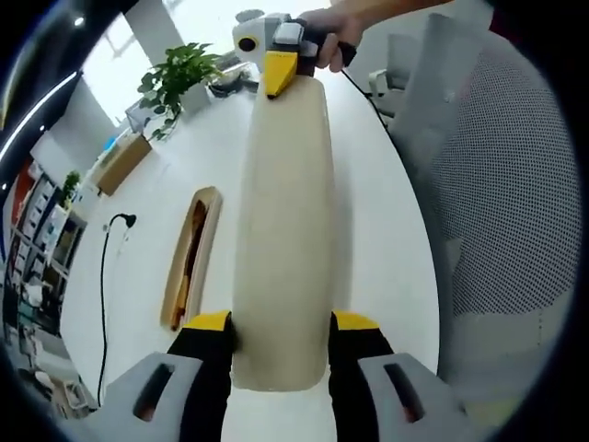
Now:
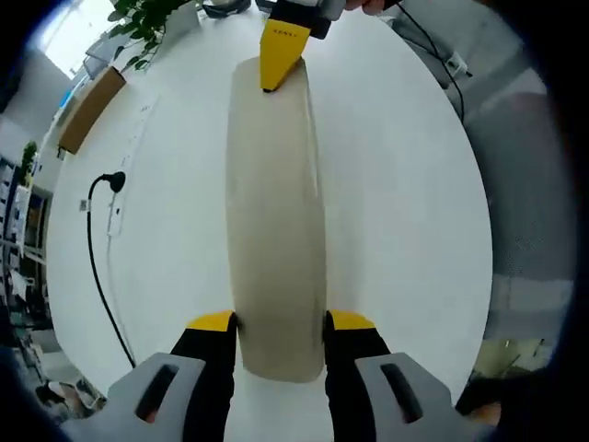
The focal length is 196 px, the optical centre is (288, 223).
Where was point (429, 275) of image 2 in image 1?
hidden
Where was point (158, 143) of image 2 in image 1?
[159, 198]
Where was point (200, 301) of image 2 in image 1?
[153, 297]
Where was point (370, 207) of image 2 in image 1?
hidden
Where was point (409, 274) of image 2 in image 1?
hidden
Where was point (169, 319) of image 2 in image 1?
[135, 308]
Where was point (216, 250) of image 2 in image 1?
[169, 265]
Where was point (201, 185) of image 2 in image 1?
[172, 227]
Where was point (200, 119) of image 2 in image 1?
[184, 184]
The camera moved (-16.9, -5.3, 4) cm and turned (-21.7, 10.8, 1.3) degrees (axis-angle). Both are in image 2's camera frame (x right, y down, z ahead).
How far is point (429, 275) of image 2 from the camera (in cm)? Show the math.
Match in image 1: hidden, so can't triangulate
Depth ≈ 17.5 cm
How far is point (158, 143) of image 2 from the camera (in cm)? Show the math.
Match in image 1: (159, 198)
Lens distortion: too large to triangulate
Depth ≈ 24.3 cm
